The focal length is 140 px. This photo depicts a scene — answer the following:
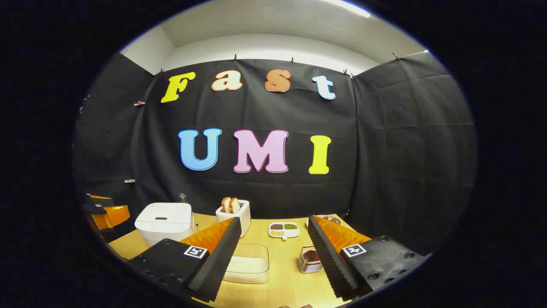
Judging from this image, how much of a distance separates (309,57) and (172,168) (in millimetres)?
1759

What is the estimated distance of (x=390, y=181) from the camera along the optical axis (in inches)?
27.27

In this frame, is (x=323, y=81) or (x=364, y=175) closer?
(x=364, y=175)

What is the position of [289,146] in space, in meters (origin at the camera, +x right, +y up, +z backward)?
(0.105, 0.089, -0.937)

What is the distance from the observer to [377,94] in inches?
32.01

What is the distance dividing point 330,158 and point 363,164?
312 mm

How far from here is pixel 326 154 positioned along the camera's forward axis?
97.8cm

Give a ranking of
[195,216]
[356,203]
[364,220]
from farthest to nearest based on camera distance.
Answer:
1. [356,203]
2. [364,220]
3. [195,216]

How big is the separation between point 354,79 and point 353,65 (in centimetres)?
45.7

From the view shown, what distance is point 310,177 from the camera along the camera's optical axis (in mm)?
945

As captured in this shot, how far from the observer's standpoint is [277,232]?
600mm

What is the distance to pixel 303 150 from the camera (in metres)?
0.949

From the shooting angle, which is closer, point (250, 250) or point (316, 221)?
point (316, 221)

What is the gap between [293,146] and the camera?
941 mm

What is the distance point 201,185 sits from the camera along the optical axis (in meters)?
0.834

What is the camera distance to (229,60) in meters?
0.879

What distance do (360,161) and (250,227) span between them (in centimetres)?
99.3

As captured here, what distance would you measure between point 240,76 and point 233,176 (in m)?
0.876

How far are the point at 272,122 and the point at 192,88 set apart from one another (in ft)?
2.369

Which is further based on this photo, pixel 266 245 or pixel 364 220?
pixel 364 220

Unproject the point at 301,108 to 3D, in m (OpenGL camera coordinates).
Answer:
(0.214, 0.418, -0.973)

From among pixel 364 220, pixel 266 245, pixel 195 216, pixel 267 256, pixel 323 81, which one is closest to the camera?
pixel 267 256

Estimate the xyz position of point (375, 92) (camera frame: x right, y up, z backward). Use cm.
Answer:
(90.2, 65.3, -83.8)
